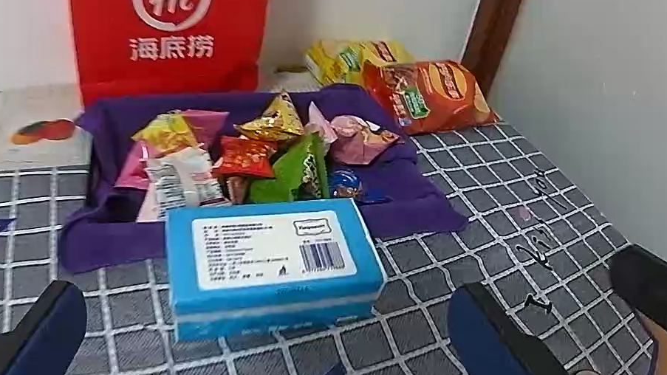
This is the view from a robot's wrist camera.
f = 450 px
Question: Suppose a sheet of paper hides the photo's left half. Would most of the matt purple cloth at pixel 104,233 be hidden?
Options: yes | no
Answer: yes

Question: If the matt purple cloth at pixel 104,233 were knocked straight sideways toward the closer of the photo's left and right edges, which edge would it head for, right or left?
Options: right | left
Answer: left

